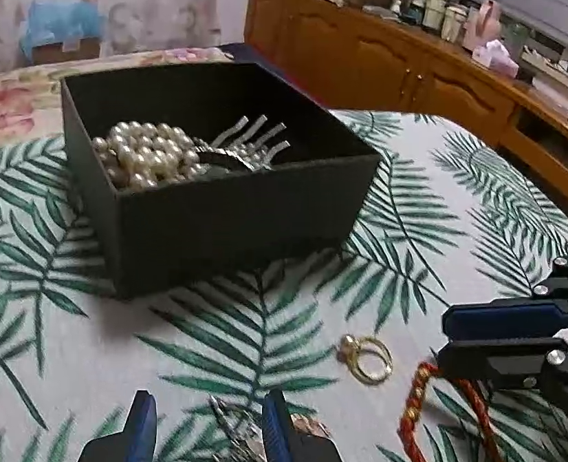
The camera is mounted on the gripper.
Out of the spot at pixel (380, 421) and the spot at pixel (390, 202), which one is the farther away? The spot at pixel (390, 202) is more distant.
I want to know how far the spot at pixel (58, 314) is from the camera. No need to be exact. Depth: 15 cm.
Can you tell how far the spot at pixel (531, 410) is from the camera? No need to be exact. Depth: 18 cm.
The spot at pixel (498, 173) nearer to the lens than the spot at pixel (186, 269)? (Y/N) N
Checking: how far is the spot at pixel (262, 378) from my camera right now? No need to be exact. 16 cm from the camera.
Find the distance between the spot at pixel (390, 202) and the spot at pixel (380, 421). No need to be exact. approx 16 cm
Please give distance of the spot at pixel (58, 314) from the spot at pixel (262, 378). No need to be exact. Around 9 cm, point to point.
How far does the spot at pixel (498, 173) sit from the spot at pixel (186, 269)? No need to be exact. Just about 35 cm.
